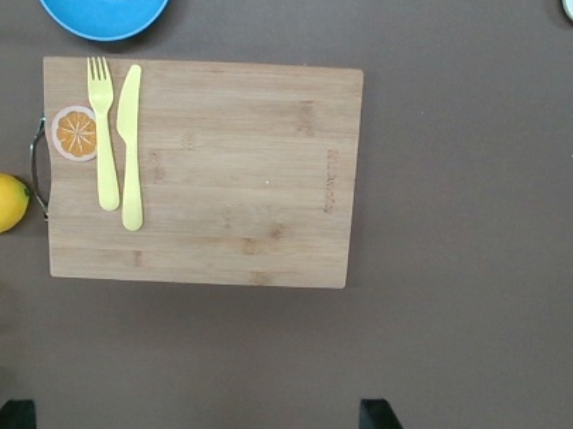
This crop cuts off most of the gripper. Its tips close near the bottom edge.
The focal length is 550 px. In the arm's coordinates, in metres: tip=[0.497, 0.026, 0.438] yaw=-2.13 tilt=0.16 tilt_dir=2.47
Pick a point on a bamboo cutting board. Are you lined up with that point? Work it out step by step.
Bamboo cutting board: pixel (249, 145)
Where the gripper would land: (230, 163)
Error right in the image ≈ 0.021 m
Error up in the image ≈ 0.019 m
Image right, in the arm's axes = (cos(yaw), sin(yaw)) = (cos(-2.13), sin(-2.13)) = (-0.531, -0.848)
Image up, in the arm's axes = (-sin(yaw), cos(yaw)) = (0.848, -0.531)
Move = error right × image right + error up × image up = 0.021 × (-0.531, -0.848) + 0.019 × (0.848, -0.531) = (0.005, -0.028) m
New position = tip + move = (0.497, 0.026) + (0.005, -0.028) = (0.502, -0.002) m
Distance to move = √(0.005² + (-0.028)²) = 0.028 m
Lined up (within 0.02 m)? 0.028 ≥ 0.02, so no
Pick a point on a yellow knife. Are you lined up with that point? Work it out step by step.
Yellow knife: pixel (126, 116)
Where the gripper would land: (230, 163)
Error right in the image ≈ -0.106 m
Error up in the image ≈ 0.051 m
Image right, in the arm's axes = (cos(yaw), sin(yaw)) = (cos(-2.13), sin(-2.13)) = (-0.531, -0.848)
Image up, in the arm's axes = (-sin(yaw), cos(yaw)) = (0.848, -0.531)
Move = error right × image right + error up × image up = -0.106 × (-0.531, -0.848) + 0.051 × (0.848, -0.531) = (0.100, 0.063) m
New position = tip + move = (0.497, 0.026) + (0.100, 0.063) = (0.597, 0.089) m
Distance to move = √(0.100² + 0.063²) = 0.118 m
Lined up (within 0.02 m)? 0.118 ≥ 0.02, so no
